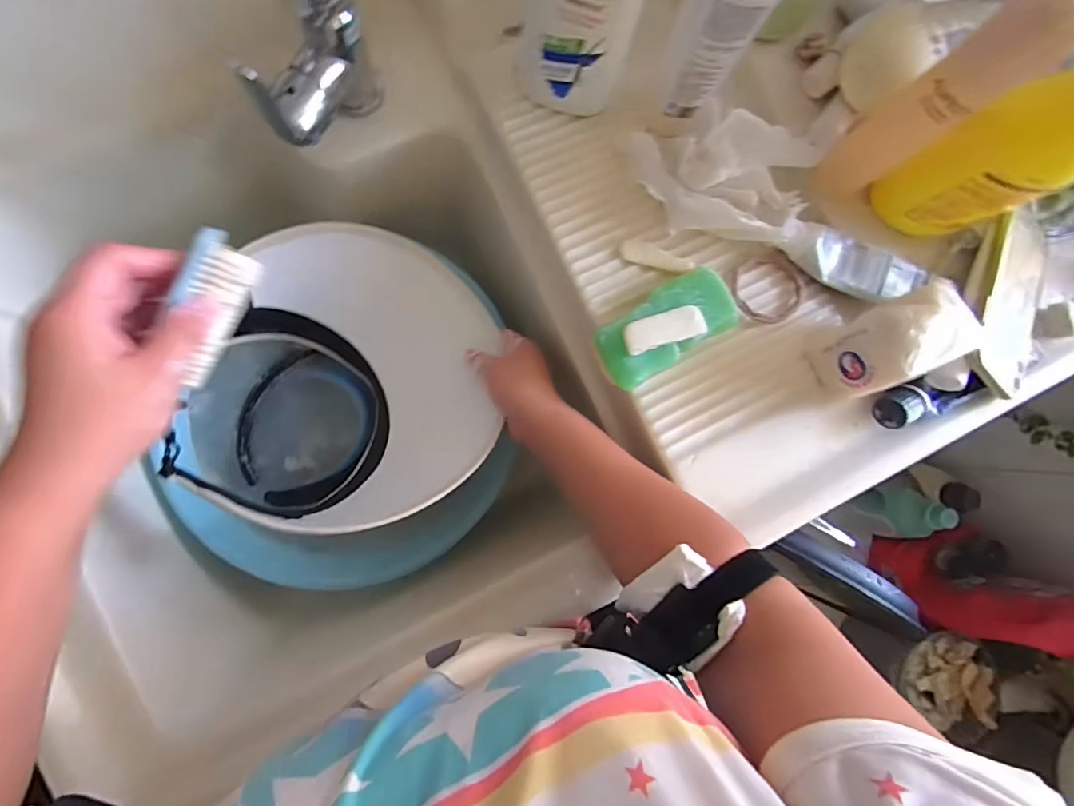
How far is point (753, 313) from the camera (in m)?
0.395
